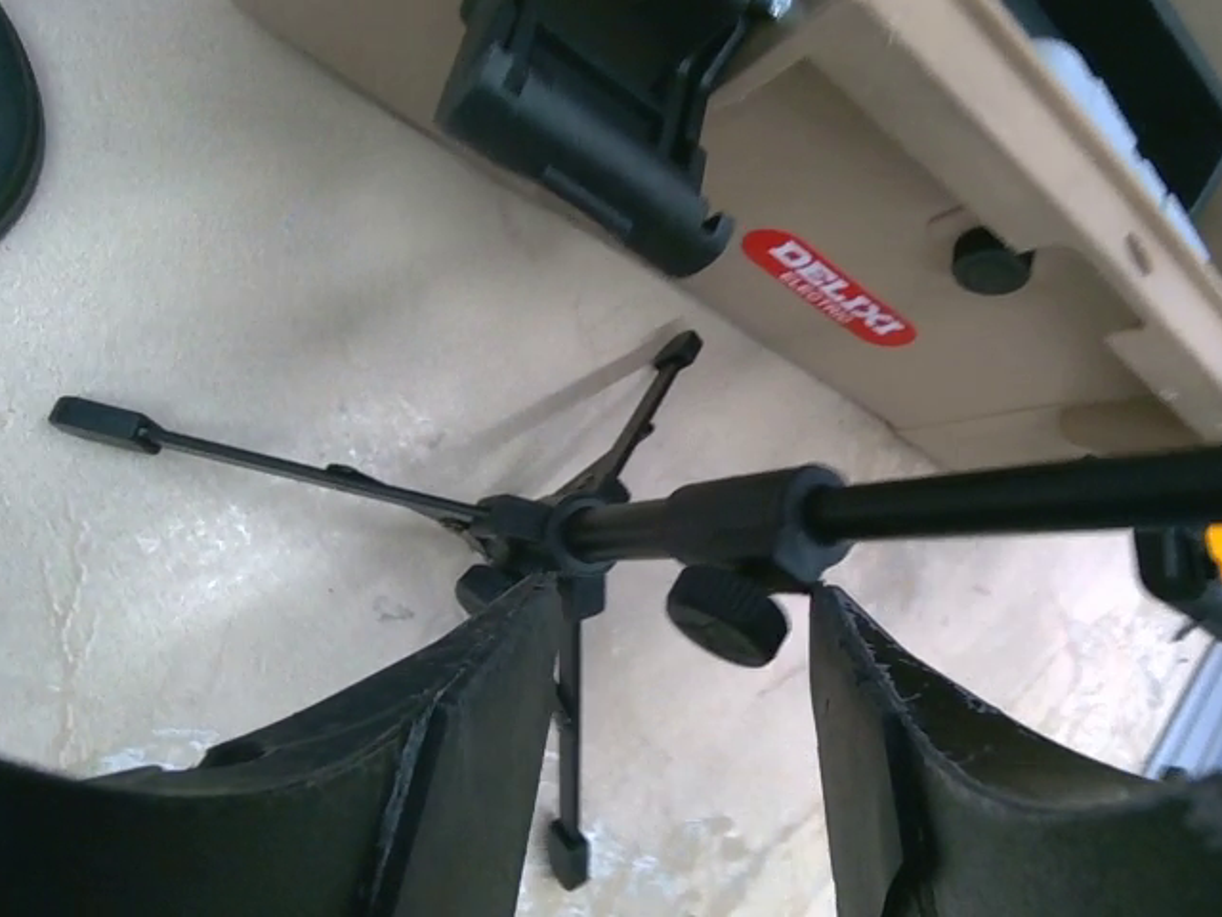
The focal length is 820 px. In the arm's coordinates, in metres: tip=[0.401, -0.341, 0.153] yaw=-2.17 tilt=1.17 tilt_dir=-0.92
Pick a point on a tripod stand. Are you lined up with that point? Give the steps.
Tripod stand: pixel (758, 530)
Going straight down, the gripper lands at: (684, 600)
Offset right in the image ≈ 0.006 m
Offset up in the image ≈ 0.011 m
Image right, in the arm's axes = (cos(yaw), sin(yaw)) = (cos(-2.17), sin(-2.17)) = (-0.564, -0.826)
Image up, in the arm's axes = (-sin(yaw), cos(yaw)) = (0.826, -0.564)
Move = offset right × image right + offset up × image up = 0.006 × (-0.564, -0.826) + 0.011 × (0.826, -0.564) = (0.006, -0.011) m
Target = tip + move = (0.401, -0.341) + (0.006, -0.011) = (0.407, -0.352) m
Distance to move = √(0.006² + (-0.011)²) = 0.013 m
Lined up (within 0.02 m)? 0.013 < 0.02, so yes
